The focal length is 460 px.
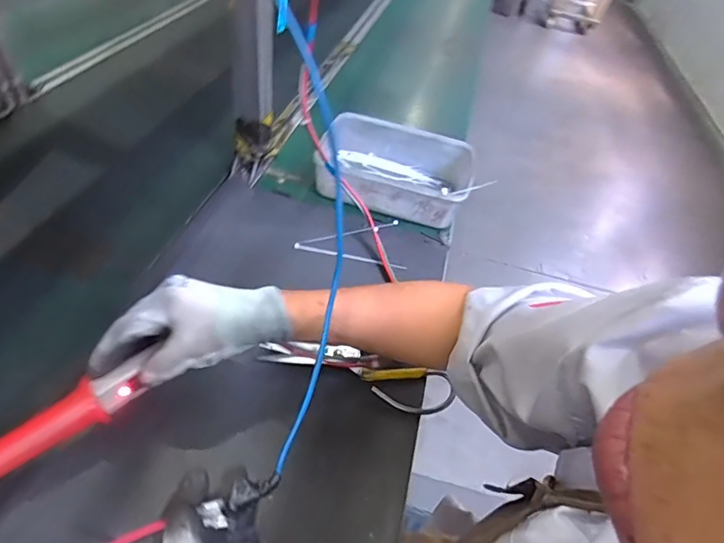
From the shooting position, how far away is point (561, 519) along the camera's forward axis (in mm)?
233

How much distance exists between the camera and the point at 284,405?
17.56 inches

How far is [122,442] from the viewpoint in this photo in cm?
40.7

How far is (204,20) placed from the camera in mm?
918

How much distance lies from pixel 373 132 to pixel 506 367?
0.511m

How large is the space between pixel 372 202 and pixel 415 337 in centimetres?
29.0

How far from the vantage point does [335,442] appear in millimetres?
433

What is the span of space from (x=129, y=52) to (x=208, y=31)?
0.171 m

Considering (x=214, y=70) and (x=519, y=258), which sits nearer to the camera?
(x=214, y=70)

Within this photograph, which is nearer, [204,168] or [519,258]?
[204,168]

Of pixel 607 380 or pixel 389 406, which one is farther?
pixel 389 406

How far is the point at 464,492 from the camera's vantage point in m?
1.143

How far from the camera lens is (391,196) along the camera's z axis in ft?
2.090

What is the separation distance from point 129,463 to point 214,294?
169mm

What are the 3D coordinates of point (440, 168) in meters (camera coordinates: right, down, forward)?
(0.126, -0.168, 0.746)

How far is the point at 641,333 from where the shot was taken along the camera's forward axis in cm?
23.2

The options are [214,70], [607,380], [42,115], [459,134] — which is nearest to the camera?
[607,380]

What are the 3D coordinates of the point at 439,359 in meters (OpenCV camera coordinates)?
(0.068, 0.078, 0.418)

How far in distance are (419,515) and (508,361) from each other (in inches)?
12.33

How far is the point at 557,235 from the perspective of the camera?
73.37 inches

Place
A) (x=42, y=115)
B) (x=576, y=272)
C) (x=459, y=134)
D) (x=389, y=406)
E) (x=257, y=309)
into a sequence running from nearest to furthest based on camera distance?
1. (x=257, y=309)
2. (x=389, y=406)
3. (x=42, y=115)
4. (x=576, y=272)
5. (x=459, y=134)

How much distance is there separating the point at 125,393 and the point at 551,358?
1.060 ft

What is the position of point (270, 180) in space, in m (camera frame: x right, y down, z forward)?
(-0.140, -0.140, 0.693)
